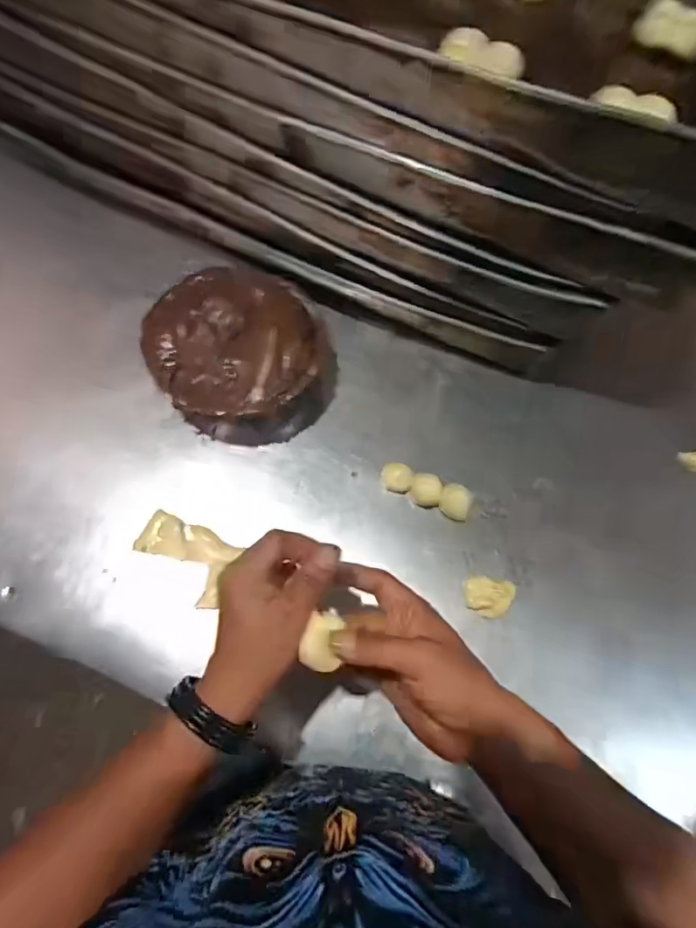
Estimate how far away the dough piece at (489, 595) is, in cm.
50.2
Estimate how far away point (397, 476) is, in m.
0.533
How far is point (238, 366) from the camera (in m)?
0.500
